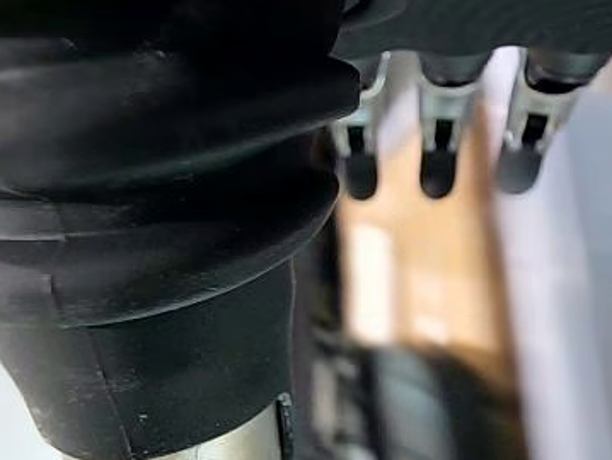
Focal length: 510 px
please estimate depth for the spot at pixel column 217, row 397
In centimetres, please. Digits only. 7.2
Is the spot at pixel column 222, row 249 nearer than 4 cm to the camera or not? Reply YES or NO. NO.
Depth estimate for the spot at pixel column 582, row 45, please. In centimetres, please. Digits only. 8.8
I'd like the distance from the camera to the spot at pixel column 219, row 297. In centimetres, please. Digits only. 6.5
